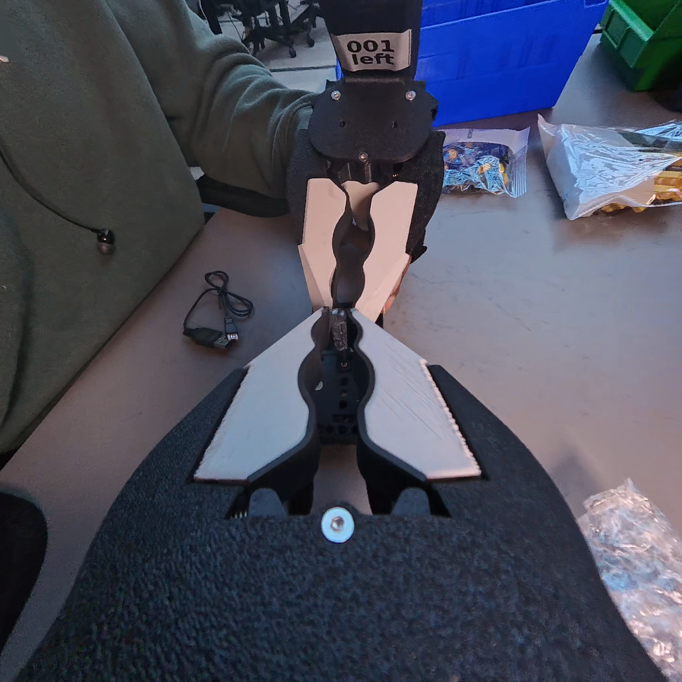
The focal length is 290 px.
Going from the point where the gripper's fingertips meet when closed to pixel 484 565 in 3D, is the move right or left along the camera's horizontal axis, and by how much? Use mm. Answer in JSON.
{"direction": "right", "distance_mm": 23}

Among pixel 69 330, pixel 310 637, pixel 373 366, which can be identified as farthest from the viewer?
pixel 69 330

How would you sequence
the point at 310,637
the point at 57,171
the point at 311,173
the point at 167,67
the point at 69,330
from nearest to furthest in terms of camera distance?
1. the point at 310,637
2. the point at 311,173
3. the point at 57,171
4. the point at 69,330
5. the point at 167,67

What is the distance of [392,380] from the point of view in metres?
0.091

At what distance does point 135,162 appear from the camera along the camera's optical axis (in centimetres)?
26.4

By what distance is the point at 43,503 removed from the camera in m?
0.203

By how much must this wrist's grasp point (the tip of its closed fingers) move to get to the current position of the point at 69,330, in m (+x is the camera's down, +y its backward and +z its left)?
(0.005, -0.092, 0.232)

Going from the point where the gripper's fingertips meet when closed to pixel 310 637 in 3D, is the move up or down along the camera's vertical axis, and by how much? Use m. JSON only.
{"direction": "down", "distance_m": 0.056}

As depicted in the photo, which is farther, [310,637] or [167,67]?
[167,67]

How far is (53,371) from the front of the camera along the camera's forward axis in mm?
241

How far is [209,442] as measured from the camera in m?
0.071

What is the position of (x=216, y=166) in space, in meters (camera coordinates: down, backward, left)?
(-0.213, -0.350, 0.153)

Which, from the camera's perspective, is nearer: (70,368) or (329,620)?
(329,620)

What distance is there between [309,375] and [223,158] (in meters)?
0.354

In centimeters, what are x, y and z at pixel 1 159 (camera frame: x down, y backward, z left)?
(-12.3, -19.4, 23.1)

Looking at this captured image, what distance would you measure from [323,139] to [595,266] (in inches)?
9.50

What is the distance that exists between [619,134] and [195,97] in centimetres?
43.9

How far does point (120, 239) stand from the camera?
263mm

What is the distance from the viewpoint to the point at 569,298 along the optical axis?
0.747 ft

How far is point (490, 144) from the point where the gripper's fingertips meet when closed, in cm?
32.2

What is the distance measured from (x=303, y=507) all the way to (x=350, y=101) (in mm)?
249

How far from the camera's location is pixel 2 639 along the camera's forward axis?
0.161 meters

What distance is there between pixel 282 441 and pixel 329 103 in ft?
0.645

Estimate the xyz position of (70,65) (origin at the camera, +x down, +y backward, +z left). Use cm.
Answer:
(-21.0, -21.8, 20.6)

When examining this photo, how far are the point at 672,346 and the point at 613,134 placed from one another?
0.227 meters

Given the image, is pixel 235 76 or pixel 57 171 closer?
pixel 57 171

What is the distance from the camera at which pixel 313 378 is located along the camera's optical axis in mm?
101
